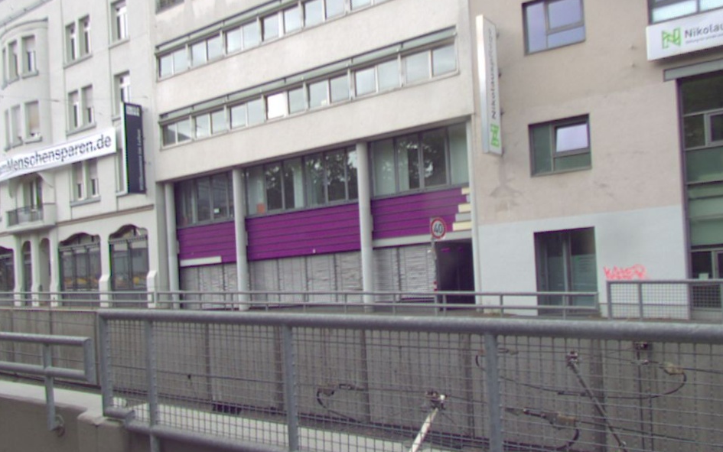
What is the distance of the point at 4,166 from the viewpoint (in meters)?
40.7

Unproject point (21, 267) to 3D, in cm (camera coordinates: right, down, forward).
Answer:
(-1881, 219, 4068)

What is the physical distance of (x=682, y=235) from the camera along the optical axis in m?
21.5

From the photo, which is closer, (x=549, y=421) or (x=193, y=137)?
(x=549, y=421)

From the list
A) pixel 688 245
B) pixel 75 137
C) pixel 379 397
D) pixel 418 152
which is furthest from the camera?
pixel 75 137

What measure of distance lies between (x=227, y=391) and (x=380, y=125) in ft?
46.5

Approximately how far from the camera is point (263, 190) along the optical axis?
3184 cm

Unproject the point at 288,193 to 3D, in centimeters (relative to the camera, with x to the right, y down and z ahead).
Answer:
(-359, -153, 3683)

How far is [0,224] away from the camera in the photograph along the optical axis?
42.2 m

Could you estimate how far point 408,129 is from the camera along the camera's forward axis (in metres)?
26.5

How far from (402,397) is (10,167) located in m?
34.5

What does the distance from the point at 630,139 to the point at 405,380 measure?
42.1 ft

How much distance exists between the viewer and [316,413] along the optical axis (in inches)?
532

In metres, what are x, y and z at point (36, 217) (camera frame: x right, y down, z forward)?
(-17.80, -0.47, 40.52)

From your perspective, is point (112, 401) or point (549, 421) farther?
point (112, 401)

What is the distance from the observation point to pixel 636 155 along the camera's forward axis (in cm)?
2225

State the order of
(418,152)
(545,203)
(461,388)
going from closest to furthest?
(461,388) → (545,203) → (418,152)

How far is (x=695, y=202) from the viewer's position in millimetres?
21813

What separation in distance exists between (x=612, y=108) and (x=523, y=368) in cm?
1336

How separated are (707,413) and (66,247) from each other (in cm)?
3531

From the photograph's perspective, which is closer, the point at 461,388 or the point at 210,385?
the point at 461,388

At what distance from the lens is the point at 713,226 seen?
21.5m

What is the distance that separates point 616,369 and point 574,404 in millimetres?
786
